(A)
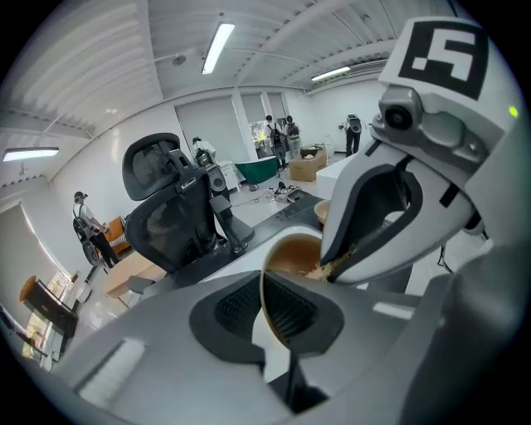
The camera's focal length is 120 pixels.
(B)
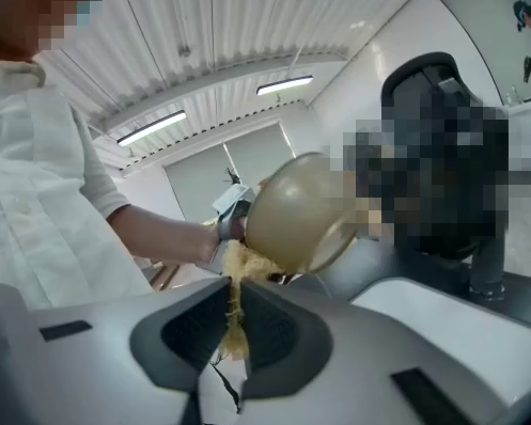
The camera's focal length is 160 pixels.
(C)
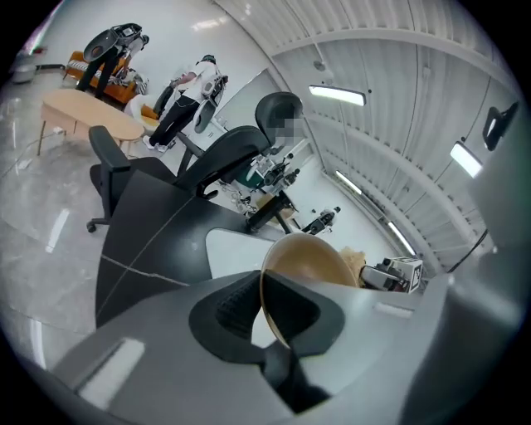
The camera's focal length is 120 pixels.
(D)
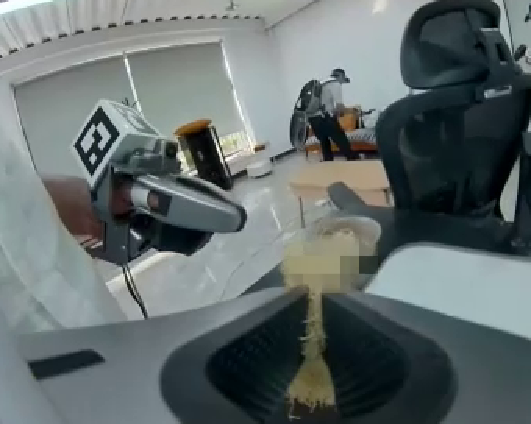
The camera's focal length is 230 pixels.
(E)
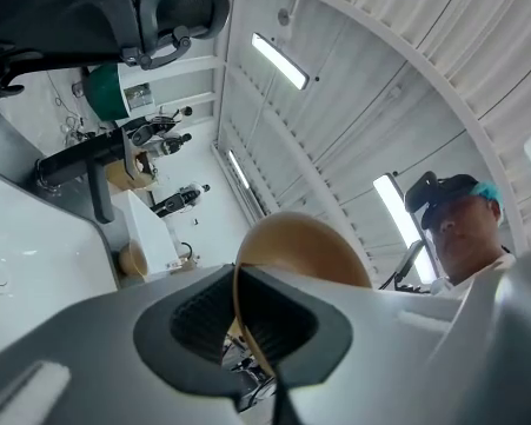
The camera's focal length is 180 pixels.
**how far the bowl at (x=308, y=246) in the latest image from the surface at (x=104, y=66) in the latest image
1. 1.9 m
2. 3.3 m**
2.

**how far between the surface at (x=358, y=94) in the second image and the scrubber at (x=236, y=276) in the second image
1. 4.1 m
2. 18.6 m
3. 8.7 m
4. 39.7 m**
1.

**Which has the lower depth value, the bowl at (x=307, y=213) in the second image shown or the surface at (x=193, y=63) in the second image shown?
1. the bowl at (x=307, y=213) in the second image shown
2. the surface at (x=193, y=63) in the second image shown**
1.

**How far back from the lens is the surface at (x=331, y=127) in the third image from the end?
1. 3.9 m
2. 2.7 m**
2.

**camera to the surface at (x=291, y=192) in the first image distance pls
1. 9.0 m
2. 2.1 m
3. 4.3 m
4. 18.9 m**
2.

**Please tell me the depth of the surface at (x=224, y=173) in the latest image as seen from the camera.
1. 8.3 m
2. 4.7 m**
2.

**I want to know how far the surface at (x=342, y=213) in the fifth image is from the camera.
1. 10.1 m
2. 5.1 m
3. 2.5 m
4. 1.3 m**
3.

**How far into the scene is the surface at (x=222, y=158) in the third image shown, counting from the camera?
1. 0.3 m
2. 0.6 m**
1.

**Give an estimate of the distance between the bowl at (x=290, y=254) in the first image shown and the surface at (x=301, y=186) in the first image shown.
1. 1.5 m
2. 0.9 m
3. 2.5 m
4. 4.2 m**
3.

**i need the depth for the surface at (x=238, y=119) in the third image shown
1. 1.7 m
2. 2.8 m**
2.

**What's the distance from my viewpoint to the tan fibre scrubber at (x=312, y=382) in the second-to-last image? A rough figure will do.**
0.1 m

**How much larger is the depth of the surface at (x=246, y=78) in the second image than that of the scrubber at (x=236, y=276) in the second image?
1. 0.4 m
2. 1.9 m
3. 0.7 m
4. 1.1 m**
2.

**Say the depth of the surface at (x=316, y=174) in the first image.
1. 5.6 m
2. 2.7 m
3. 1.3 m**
3.

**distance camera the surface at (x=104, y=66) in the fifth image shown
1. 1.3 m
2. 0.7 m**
1.

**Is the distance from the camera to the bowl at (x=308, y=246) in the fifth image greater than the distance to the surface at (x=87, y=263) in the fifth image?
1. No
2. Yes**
1.

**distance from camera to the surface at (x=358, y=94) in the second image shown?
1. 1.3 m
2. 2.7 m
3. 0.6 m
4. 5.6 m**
2.

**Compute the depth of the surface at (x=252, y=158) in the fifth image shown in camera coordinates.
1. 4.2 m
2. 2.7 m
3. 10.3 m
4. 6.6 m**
1.

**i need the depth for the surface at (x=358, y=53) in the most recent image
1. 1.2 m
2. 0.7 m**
1.

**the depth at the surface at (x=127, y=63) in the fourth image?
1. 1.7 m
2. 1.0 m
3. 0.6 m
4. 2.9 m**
4.

